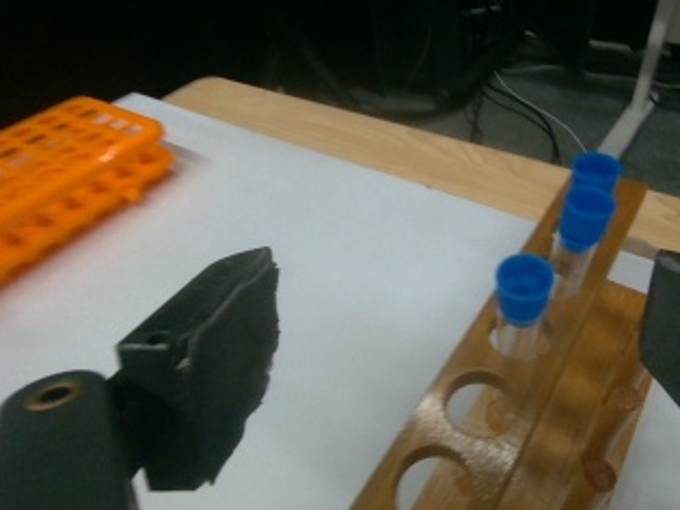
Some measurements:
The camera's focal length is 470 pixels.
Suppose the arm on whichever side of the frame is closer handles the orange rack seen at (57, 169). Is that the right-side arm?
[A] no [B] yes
A

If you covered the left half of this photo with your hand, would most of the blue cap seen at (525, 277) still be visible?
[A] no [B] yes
B

